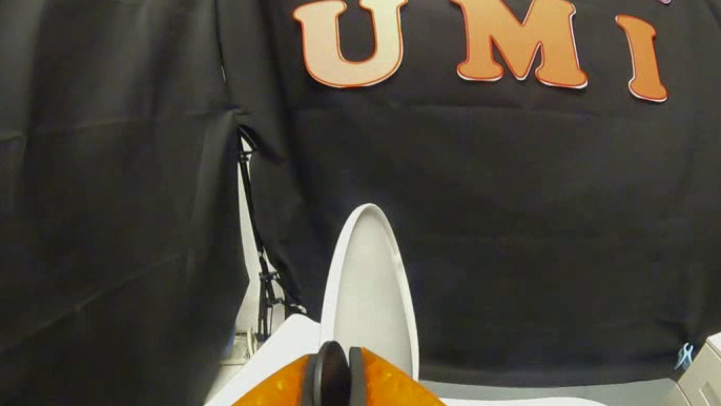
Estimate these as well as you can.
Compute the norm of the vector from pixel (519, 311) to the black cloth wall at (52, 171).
About 1.409 metres, straight-line.

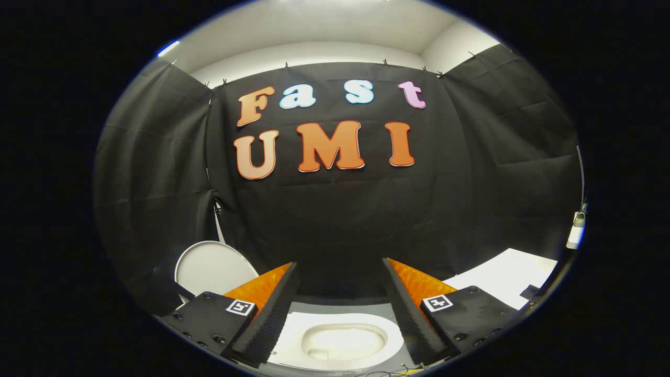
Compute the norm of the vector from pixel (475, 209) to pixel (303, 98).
About 1.660 metres, straight-line.

